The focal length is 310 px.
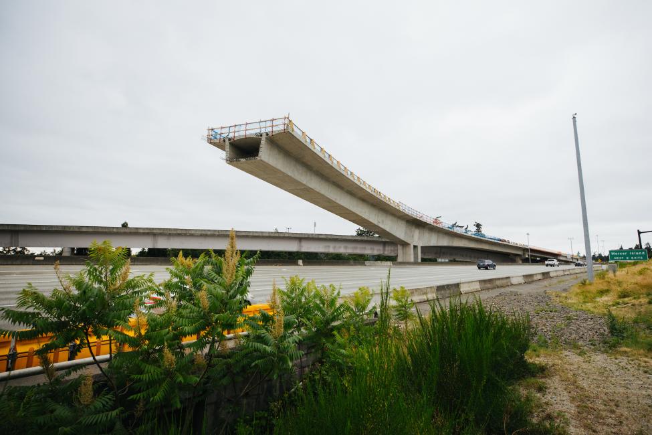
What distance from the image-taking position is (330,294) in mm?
5254

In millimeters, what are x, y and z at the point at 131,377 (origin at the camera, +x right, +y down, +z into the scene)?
(-1649, 1351, 2625)

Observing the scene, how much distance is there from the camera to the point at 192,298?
3.81m

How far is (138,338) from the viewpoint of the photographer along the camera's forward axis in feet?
9.86

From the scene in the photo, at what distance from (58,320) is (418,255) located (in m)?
55.0

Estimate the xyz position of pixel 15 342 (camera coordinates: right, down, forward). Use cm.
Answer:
(-394, 158, 393)

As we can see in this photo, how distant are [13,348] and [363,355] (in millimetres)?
4453

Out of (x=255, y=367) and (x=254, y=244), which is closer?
(x=255, y=367)

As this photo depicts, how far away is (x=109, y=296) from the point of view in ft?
9.53

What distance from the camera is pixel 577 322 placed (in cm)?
864

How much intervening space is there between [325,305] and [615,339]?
21.7 ft

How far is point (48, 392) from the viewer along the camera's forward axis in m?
2.59

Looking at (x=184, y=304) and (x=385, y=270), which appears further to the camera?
(x=385, y=270)

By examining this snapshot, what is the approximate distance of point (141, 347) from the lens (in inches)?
117

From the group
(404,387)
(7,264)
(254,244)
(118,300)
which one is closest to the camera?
(118,300)

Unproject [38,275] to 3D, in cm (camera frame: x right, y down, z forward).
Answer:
(-1932, 389, 2081)

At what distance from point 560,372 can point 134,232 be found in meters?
42.0

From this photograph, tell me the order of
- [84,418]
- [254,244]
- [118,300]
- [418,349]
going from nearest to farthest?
[84,418] < [118,300] < [418,349] < [254,244]

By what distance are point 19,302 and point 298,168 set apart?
89.0 ft

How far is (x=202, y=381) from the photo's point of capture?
3.45 metres

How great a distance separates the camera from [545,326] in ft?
27.4

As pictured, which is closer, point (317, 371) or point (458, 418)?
point (458, 418)

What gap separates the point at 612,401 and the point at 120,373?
6056 mm
